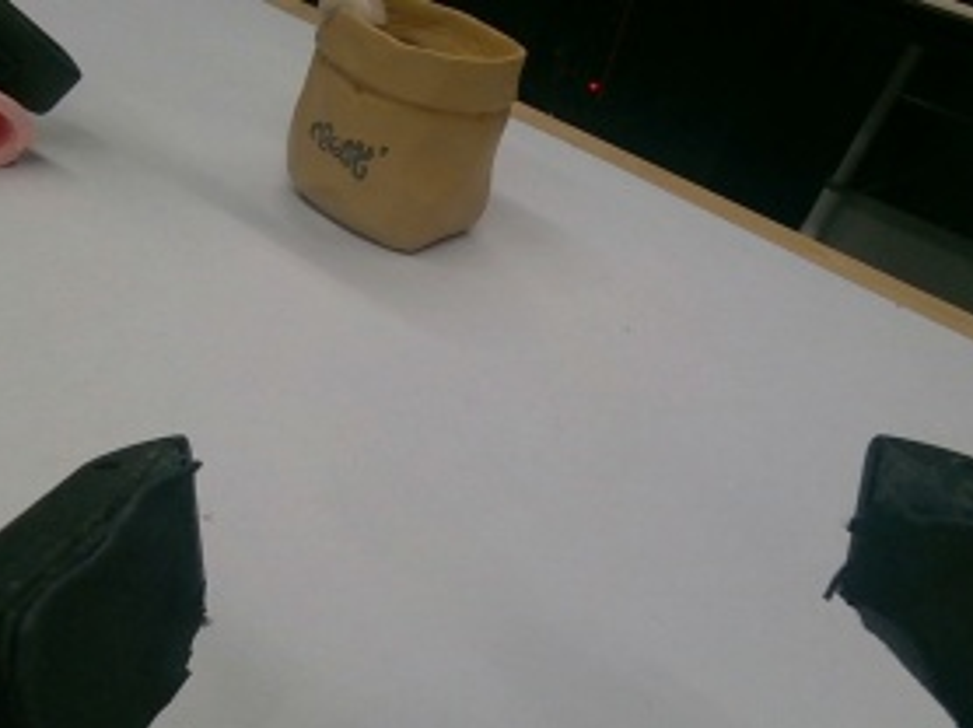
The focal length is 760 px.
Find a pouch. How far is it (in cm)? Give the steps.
Pixel: (400, 134)
Edges: (299, 99), (497, 145)
Apparent span = sqrt((497 - 299)^2 + (145 - 99)^2) = 203 px
Real span: about 7.9 cm
Distance = focal length * real span / apparent span = 760 * 7.9 / 203 = 29.6 cm
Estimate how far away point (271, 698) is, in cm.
15.1
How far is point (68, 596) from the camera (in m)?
0.064
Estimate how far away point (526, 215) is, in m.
0.362
